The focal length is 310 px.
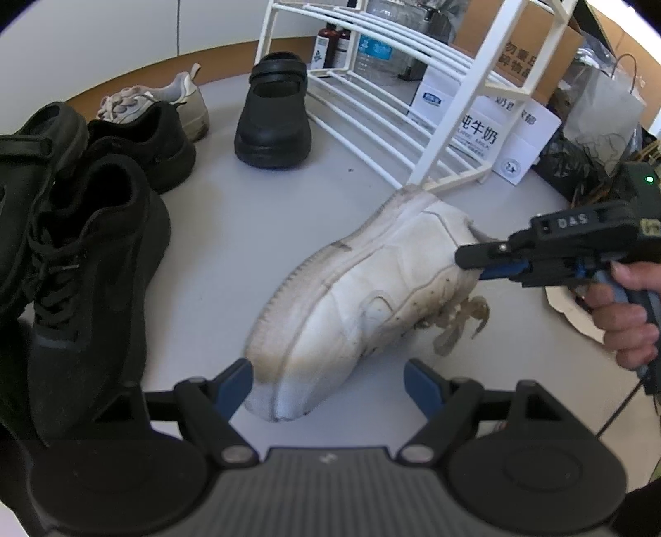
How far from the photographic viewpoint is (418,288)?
0.647ft

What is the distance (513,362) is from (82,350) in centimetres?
44.0

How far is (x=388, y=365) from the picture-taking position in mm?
289

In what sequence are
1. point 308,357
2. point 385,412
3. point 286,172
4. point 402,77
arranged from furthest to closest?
point 402,77 → point 286,172 → point 385,412 → point 308,357

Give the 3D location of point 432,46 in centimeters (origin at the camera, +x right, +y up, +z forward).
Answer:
(16.8, 38.6, 34.6)

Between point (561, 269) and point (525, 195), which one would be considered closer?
point (561, 269)

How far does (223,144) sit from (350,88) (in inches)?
14.92

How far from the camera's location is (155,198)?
0.289 metres

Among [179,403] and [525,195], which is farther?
[525,195]

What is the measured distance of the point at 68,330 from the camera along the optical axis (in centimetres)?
18.0

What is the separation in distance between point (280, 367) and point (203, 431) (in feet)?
0.286

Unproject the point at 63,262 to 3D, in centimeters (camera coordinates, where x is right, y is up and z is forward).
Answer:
(-20.3, 2.5, 17.6)

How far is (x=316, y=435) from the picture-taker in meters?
0.244

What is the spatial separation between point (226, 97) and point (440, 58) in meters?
0.412

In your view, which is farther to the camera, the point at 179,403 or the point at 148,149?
the point at 148,149

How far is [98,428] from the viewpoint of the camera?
57 millimetres

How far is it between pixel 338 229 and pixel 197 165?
224 mm

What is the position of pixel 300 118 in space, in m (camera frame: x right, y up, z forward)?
(-0.034, 0.244, 0.380)

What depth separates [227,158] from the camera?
400 mm

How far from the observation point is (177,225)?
0.325 metres

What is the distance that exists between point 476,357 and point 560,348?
171 mm

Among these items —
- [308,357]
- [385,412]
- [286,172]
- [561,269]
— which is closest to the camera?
[308,357]

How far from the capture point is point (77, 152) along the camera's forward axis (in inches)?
8.77
